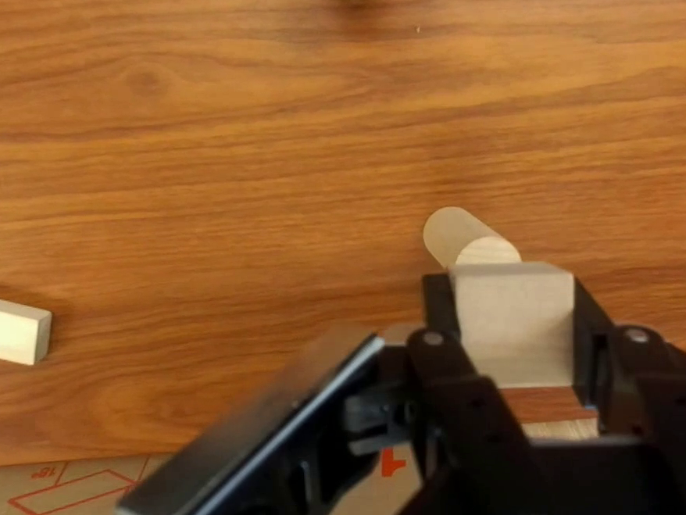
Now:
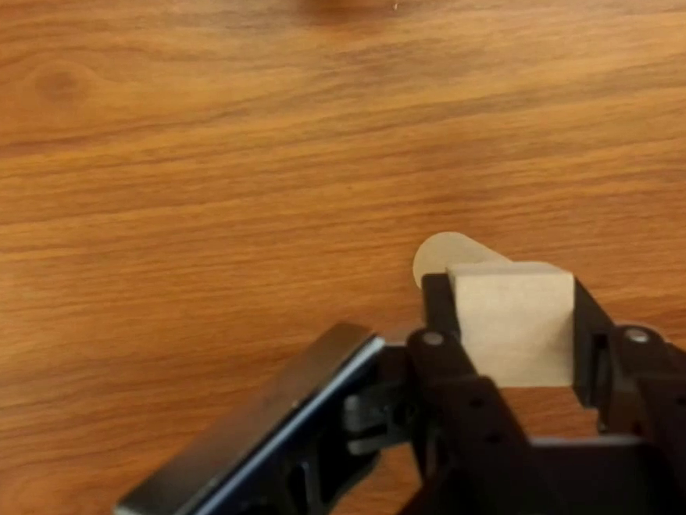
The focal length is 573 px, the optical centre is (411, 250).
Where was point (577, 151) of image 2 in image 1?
[553, 148]
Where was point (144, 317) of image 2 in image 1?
[212, 266]
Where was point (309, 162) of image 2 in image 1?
[345, 150]
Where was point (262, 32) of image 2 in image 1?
[311, 46]
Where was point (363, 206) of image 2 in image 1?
[387, 185]
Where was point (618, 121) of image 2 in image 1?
[586, 126]
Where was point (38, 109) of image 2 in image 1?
[129, 101]
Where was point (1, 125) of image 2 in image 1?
[98, 113]
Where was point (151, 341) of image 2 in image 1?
[217, 285]
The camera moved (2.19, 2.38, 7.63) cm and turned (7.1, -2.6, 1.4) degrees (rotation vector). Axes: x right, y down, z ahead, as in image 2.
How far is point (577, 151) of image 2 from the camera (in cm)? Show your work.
Match in image 1: (553, 148)
Lens distortion: small
With the camera's turn undone = (553, 148) rotated by (-7.1, 2.6, -1.4) degrees = (577, 216)
Disparity in y = 216 - 151 = 65 px
Pixels from centre = 216 - 250 = -34 px
Depth = (focal length × move down - pixels from centre × move ahead) / disparity = (573 × 2.38 - (-34) × 7.63) / 65 = (1363.74 - (-259.42)) / 65 = 1623.16 / 65 = 25.0 cm
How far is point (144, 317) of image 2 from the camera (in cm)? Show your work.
Match in image 1: (212, 266)
Lens distortion: small
With the camera's turn undone = (212, 266) rotated by (-7.1, 2.6, -1.4) degrees = (240, 341)
Disparity in x = 240 - 144 = 96 px
Pixels from centre = 240 - 411 = -171 px
Depth = (focal length × move right - pixels from centre × move ahead) / disparity = (573 × 2.19 - (-171) × 7.63) / 96 = (1254.87 - (-1304.73)) / 96 = 2559.6 / 96 = 26.7 cm
